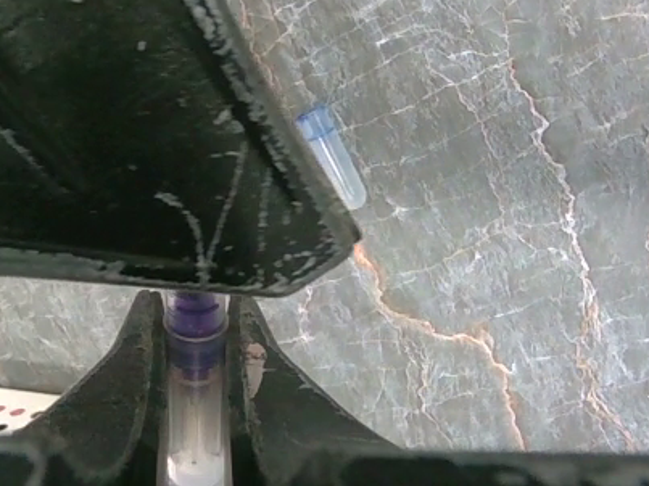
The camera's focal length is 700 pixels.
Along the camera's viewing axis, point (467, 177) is 27.6 centimeters out.
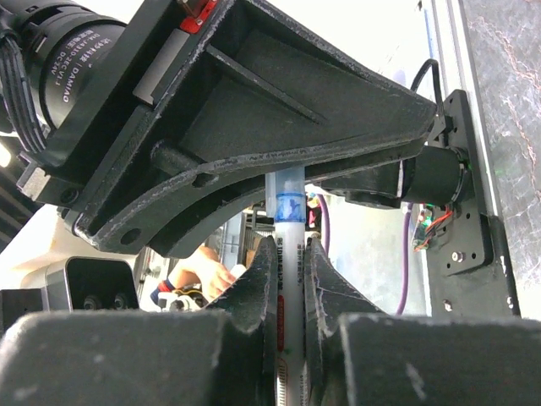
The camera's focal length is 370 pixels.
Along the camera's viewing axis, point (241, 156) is 12.3 centimeters out.
